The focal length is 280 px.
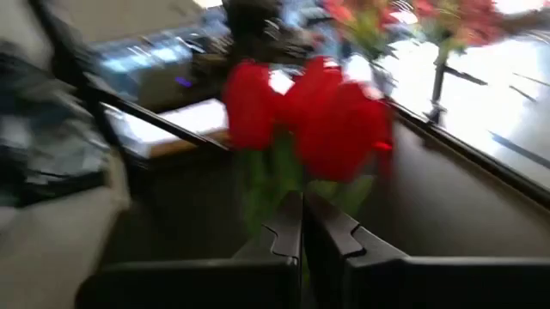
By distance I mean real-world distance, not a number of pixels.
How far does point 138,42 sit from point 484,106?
3.379m

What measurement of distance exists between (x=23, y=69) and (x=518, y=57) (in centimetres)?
542.9

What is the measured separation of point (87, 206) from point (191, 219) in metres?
0.289

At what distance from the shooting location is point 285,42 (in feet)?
1.375

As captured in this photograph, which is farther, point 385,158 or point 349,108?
point 385,158

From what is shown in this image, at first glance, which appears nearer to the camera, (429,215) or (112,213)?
(429,215)

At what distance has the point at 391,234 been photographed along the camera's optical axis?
446mm

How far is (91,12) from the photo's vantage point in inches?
103.91

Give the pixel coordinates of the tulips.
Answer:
(310, 112)

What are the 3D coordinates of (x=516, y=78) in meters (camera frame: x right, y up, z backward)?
(2.362, 0.758, -2.767)

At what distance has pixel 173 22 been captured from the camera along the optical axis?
2.875 meters

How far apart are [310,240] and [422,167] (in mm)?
561

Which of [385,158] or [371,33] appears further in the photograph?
[385,158]

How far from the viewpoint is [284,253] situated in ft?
0.199

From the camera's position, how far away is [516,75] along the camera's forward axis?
2821 millimetres

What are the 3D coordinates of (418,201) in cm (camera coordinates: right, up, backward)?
(24.7, -8.5, -49.7)

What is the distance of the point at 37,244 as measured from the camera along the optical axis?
561mm

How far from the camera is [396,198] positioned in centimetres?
51.0
